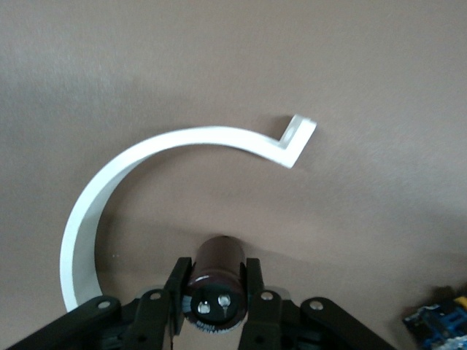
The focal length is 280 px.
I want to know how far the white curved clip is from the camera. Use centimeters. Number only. 13.6
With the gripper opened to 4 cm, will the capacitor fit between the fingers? Yes
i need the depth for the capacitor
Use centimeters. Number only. 12.5
